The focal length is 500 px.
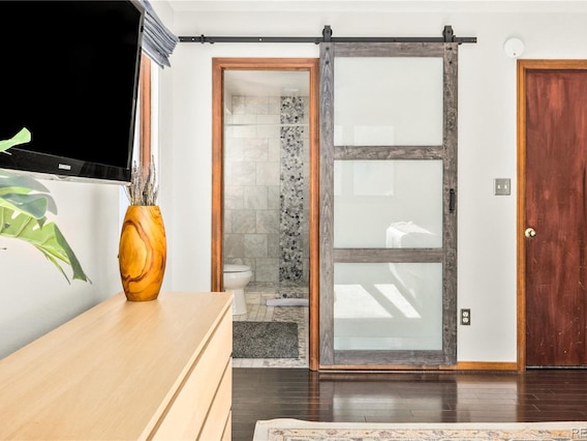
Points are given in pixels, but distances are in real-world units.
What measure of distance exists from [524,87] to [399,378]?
2221 millimetres

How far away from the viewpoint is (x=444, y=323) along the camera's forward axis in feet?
11.4

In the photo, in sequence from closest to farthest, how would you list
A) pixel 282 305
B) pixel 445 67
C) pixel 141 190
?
pixel 141 190, pixel 445 67, pixel 282 305

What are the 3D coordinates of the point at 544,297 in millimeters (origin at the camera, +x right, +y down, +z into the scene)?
(1814, 557, 3562)

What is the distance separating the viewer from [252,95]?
20.1 ft

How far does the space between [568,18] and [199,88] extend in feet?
8.73

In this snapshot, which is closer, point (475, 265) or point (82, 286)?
point (82, 286)

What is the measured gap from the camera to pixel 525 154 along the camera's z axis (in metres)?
3.53

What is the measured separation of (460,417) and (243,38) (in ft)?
9.14

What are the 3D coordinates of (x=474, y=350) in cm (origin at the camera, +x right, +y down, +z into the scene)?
(129, 92, 352)

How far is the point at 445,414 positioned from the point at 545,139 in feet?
6.82

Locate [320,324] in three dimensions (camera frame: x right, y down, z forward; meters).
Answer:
(0.19, 0.73, 3.52)

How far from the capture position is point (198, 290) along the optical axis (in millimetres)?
3586

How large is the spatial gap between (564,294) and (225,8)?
3.17 m

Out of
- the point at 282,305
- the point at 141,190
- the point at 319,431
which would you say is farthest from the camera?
the point at 282,305

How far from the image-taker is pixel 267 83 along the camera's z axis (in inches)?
221

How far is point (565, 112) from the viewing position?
3.53 metres

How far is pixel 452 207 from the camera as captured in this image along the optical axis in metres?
3.47

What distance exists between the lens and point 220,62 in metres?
3.57

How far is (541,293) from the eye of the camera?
356 cm

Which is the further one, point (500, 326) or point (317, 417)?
point (500, 326)

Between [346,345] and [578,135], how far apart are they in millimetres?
2240

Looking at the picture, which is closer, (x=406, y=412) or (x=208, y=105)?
(x=406, y=412)
